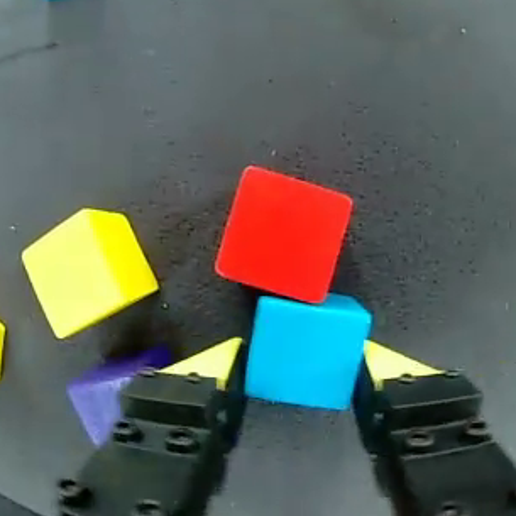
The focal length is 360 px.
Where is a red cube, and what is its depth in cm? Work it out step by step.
Location: (285, 232)
Edge pixels: (227, 217), (339, 254)
Apparent size = sqrt((339 - 227)^2 + (254 - 217)^2) = 118 px
Physical size ≈ 3.1 cm
Depth = focal length * physical size / apparent size = 360 * 3.1 / 118 = 9.5 cm
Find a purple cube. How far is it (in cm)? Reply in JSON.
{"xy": [110, 389], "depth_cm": 8.5}
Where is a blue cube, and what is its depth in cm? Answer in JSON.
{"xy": [308, 351], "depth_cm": 9.0}
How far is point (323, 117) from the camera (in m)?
0.125
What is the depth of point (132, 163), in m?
0.121
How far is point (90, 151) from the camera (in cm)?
12.0
